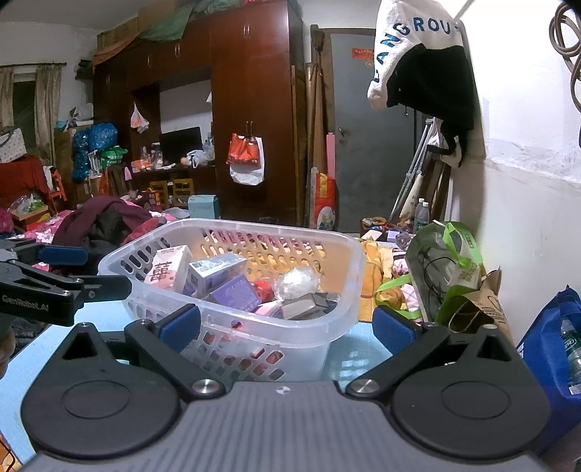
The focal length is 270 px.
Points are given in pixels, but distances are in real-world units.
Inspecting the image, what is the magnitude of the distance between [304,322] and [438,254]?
82.8cm

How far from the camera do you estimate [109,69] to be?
2.35 metres

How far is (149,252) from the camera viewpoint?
347 mm

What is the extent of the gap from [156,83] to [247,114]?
1.30 metres

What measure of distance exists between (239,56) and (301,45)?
2.165 ft

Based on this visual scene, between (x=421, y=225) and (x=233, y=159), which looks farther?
(x=233, y=159)

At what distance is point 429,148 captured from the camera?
113.7 cm

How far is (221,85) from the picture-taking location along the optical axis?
7.166 feet

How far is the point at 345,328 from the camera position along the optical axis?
192 millimetres

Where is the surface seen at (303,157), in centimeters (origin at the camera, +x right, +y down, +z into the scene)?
(15.1, -80.1, 244.3)

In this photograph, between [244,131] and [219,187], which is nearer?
[244,131]

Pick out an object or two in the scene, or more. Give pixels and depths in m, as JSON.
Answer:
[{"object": "purple box", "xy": [235, 294], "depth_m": 0.286}, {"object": "pale blue table", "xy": [349, 356], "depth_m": 0.312}]

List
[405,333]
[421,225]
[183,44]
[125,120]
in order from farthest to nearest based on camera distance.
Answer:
1. [125,120]
2. [183,44]
3. [421,225]
4. [405,333]

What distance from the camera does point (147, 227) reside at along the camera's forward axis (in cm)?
106.6

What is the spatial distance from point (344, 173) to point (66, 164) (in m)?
3.40

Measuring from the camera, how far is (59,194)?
2.47 metres

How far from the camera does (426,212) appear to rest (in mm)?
1323

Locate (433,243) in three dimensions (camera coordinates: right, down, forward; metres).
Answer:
(0.477, 0.003, 0.797)
